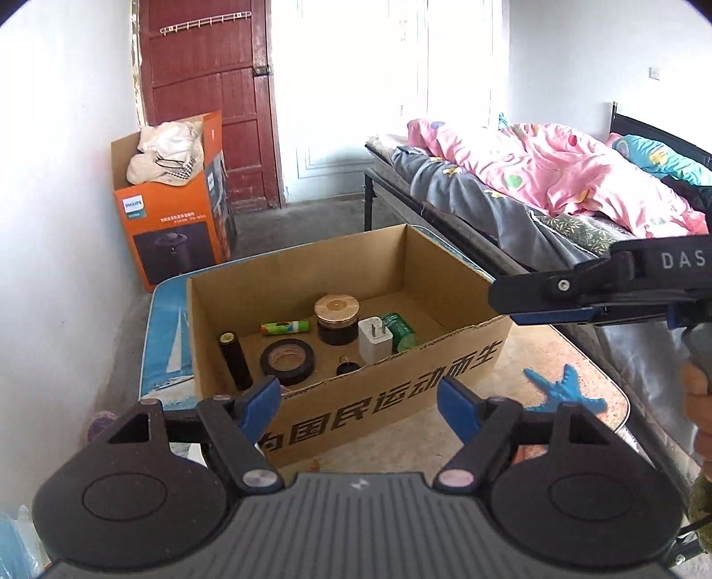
(1) Estimate how far from the lens the open cardboard box located at <401, 383> is. Tell me briefly.
Solution: Estimated at 29.2 cm.
(2) which one closer to camera, the green bottle located at <401, 332> or the red door located at <209, 89>? Tell me briefly.
Solution: Looks like the green bottle.
(3) What's the range from the camera to the black tape roll located at <287, 361>? Tell me briefly.
Solution: Approximately 40.3 cm.
(4) Where along the depth axis is the blue starfish located at <563, 392>, counting from the camera? Answer in a sentence.
Solution: It's 35.5 cm away.
(5) Give me the range from the camera to the gold-lidded jar located at <337, 319>. Answer in a sentence.
Solution: It's roughly 41.2 cm from the lens.
(6) Camera distance of the pink quilt located at <556, 178>? Tell me briefly.
Solution: About 75.7 cm from the camera.
